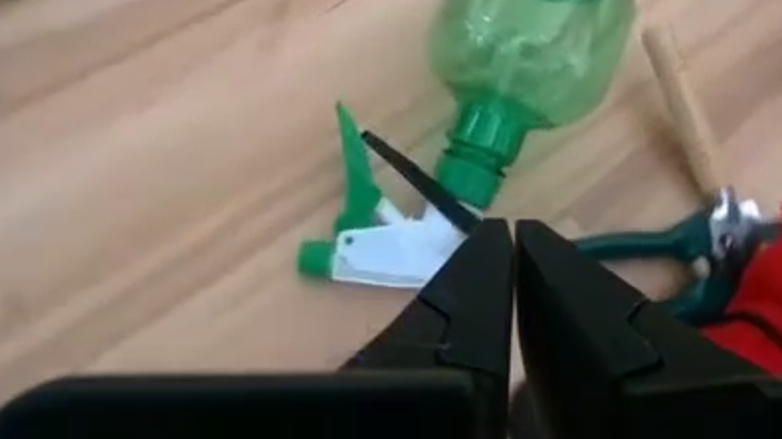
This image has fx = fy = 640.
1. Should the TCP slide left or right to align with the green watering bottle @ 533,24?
right
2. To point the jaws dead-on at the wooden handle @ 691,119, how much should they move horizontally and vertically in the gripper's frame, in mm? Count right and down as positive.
[110, 46]
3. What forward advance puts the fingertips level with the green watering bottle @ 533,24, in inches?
6.6
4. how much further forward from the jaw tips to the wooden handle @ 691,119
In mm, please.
218
